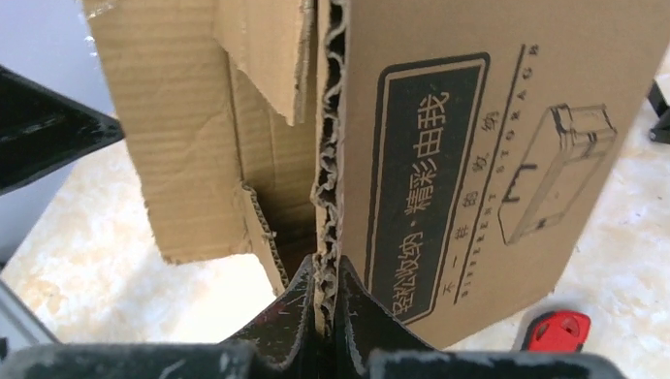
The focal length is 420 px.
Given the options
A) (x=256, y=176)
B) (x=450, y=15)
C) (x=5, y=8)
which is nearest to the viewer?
(x=450, y=15)

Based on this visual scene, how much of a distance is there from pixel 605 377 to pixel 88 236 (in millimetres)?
591

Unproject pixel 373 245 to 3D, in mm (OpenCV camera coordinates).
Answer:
(15, 22, 163)

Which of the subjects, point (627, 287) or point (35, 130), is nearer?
point (35, 130)

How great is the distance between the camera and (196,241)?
299 mm

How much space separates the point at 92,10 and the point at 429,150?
17.4 cm

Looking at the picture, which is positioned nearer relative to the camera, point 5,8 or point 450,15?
point 450,15

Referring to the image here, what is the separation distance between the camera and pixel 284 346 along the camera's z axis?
71 mm

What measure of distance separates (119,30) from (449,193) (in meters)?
0.180

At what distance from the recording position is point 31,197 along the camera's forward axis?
599mm

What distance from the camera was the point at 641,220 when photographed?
0.341m

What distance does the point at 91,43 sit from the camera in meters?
0.583

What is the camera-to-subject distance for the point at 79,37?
0.569 metres

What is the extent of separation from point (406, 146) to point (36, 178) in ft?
0.665

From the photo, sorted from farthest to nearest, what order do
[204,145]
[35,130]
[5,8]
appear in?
1. [5,8]
2. [204,145]
3. [35,130]

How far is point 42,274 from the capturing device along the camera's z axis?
52.4 cm

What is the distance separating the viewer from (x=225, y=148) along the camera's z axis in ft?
0.883

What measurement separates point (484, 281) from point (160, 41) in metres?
0.213

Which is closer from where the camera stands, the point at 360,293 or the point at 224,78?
the point at 360,293

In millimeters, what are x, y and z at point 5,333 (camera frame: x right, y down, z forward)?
(-402, 177, 506)

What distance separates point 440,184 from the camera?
16.4cm

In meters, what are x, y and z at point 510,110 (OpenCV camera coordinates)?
(0.067, -0.030, 0.158)

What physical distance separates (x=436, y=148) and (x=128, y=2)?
16.6 cm
